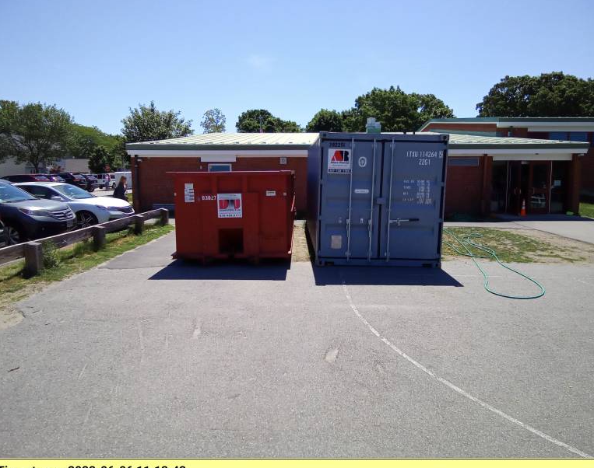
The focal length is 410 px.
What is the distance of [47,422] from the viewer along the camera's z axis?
11.2 ft

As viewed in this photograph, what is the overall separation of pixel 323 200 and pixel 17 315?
5.77 meters

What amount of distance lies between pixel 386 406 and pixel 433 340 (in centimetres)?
178

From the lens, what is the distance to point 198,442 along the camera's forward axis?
10.3 ft

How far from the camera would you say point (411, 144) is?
8.69 metres

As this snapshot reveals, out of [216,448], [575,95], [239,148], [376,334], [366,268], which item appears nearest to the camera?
[216,448]

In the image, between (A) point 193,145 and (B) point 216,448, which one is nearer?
(B) point 216,448

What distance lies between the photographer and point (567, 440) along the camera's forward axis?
321 cm

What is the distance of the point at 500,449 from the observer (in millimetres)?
3102

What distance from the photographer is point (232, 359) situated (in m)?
4.57

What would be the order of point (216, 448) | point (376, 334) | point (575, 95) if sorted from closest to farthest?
1. point (216, 448)
2. point (376, 334)
3. point (575, 95)

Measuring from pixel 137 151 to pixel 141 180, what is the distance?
140 centimetres

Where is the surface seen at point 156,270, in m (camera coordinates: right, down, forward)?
(-2.94, 0.77, 8.68)

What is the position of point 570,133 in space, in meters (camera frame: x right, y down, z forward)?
(17.59, -6.49, 26.33)

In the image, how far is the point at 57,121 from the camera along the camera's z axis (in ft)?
156

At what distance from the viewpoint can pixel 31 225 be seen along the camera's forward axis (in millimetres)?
10125

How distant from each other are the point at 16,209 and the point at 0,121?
147 ft

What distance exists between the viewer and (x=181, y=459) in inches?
117

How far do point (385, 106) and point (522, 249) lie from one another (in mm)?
41778

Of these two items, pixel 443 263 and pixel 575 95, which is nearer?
pixel 443 263

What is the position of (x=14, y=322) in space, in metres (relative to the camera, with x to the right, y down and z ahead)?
(-3.83, 1.20, 5.66)

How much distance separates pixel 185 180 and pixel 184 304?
3.55 meters
